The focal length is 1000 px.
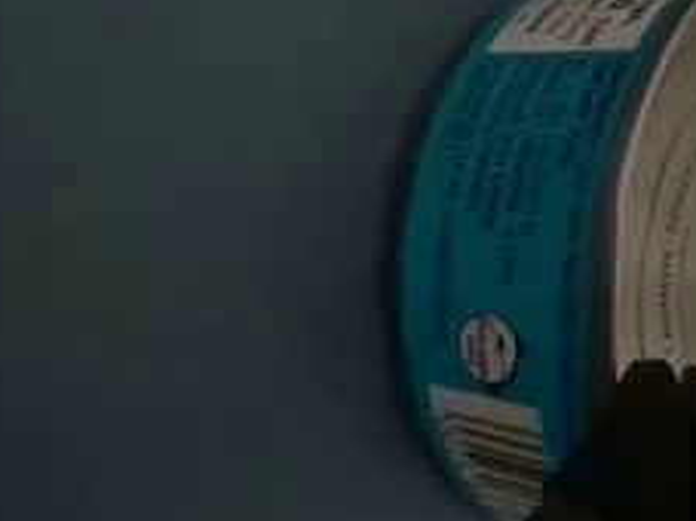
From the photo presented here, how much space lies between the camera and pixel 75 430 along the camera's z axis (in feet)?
0.35

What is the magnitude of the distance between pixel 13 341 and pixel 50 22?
30 millimetres

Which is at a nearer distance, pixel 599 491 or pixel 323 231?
pixel 599 491

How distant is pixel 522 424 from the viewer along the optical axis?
0.398ft

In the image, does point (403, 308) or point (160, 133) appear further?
point (403, 308)

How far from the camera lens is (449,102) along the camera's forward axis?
13.0cm

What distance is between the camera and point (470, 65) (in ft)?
0.43

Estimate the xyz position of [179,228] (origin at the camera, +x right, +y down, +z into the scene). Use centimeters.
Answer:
(-1.7, -0.3, 11.2)

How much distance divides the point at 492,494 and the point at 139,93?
0.07m

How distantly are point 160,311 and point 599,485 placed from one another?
0.06 meters

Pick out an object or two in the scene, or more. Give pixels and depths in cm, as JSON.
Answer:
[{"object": "tin", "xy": [639, 225], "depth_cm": 11.2}]

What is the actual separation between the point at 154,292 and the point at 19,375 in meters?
0.01

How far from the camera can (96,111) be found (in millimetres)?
105

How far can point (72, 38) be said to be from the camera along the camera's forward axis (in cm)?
10.2

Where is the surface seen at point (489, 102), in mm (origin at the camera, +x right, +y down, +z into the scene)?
(18, -20, 125)

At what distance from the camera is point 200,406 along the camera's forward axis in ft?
0.38

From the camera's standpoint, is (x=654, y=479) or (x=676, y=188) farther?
(x=676, y=188)

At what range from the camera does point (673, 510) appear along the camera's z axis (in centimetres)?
6.7
